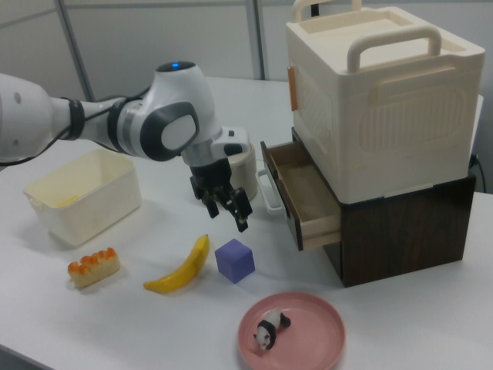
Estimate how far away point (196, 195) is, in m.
0.98
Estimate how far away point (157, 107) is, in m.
0.73
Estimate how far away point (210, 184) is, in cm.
87.2
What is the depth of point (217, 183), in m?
0.87
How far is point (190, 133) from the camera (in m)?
0.76
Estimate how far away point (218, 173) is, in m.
0.86
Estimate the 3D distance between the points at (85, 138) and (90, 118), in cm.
3.5
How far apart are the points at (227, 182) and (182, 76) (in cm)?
22.4
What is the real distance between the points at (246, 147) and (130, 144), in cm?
20.6
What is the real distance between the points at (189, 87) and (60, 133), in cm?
21.3
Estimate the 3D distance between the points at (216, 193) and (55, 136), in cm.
31.2
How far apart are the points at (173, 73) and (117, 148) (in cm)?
15.9
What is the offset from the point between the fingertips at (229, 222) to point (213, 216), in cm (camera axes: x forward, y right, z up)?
2.6, -3.4, 1.1
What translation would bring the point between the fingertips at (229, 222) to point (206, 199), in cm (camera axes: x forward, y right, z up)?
-2.5, -4.6, 4.9
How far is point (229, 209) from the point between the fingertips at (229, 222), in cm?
7.7
